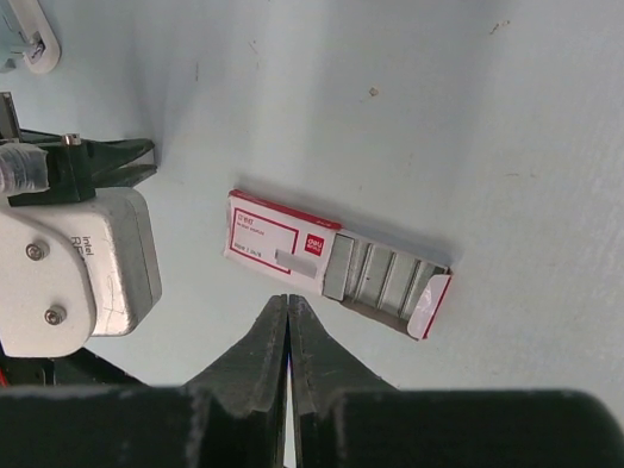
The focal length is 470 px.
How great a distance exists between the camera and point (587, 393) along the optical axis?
21.4 cm

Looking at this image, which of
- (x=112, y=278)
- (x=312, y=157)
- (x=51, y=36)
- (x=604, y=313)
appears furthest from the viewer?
(x=51, y=36)

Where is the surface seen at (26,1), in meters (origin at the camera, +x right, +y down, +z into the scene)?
(-0.185, -0.151, 0.297)

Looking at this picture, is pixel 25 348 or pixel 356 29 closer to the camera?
pixel 25 348

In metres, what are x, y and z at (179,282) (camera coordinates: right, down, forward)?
(-0.091, 0.033, 0.313)

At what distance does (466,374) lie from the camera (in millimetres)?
238

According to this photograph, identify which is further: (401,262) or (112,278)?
(401,262)

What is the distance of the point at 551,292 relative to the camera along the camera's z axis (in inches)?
8.32

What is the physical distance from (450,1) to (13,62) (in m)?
0.29

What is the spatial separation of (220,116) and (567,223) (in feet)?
0.61

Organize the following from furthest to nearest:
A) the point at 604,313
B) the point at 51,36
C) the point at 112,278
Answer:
1. the point at 51,36
2. the point at 604,313
3. the point at 112,278

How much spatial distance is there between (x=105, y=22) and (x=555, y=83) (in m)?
0.26

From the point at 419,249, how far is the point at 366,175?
4.6cm

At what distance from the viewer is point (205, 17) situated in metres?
0.26

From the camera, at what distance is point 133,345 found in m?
0.35

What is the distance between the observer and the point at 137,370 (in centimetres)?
36.0

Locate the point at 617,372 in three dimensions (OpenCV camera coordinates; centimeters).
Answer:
(13.4, 6.1, 20.7)

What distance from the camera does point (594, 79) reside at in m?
0.19

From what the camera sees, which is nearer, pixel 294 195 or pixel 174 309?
pixel 294 195

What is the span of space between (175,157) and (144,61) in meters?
0.06

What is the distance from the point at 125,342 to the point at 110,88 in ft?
0.62

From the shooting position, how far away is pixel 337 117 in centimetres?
23.7

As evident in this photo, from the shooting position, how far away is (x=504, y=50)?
199 millimetres
